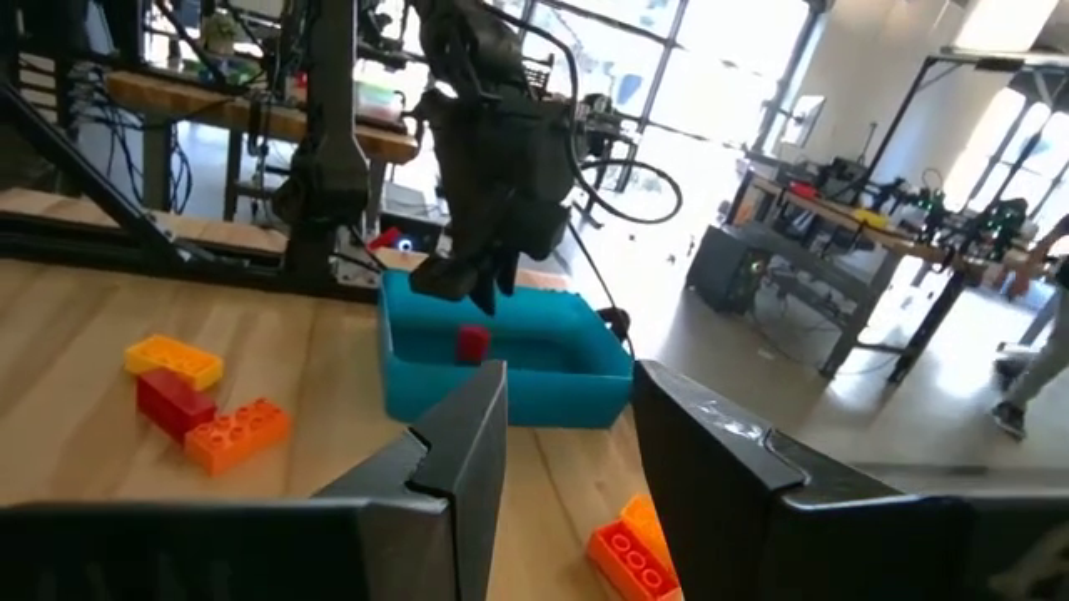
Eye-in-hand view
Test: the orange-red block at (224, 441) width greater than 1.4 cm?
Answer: yep
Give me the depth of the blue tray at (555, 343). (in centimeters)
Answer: approximately 68.8 cm
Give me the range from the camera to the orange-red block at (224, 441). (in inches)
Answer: approximately 14.9 in
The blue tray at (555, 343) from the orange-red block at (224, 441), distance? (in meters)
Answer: approximately 0.397 m
